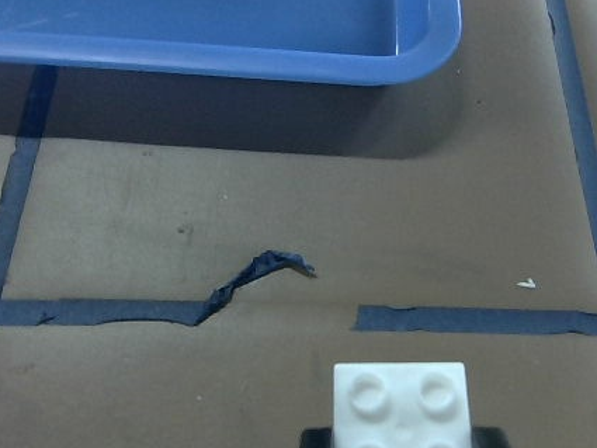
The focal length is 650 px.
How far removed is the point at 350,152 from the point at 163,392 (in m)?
0.12

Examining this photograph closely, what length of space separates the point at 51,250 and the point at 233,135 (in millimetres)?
86

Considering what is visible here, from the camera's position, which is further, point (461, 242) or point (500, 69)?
point (500, 69)

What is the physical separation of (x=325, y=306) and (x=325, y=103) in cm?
9.6

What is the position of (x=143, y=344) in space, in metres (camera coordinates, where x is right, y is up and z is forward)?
(-0.055, -0.044, 0.240)

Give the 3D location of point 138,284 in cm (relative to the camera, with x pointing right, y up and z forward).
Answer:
(-6.0, -2.3, 25.1)

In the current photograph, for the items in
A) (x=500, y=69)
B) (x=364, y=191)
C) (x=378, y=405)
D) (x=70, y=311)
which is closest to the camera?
(x=378, y=405)

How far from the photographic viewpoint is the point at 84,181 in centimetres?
27.1

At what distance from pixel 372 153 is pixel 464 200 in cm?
4.4

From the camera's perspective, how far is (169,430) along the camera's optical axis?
226 millimetres

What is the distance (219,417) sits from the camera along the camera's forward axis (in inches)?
8.97

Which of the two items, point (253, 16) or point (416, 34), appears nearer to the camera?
point (416, 34)

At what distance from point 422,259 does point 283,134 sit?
3.20 inches

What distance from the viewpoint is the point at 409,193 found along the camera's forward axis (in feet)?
0.89

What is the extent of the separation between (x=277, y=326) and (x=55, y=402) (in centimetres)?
8.0

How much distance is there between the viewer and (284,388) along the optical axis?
0.23 m

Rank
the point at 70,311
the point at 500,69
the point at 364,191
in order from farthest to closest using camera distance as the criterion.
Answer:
the point at 500,69 > the point at 364,191 > the point at 70,311

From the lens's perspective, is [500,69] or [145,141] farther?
[500,69]

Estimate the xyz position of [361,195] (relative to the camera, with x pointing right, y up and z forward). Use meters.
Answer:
(0.026, 0.012, 0.270)

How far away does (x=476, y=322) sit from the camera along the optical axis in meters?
0.24

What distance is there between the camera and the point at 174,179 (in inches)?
10.72

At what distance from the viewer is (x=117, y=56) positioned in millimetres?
259

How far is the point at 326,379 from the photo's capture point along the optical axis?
0.768ft
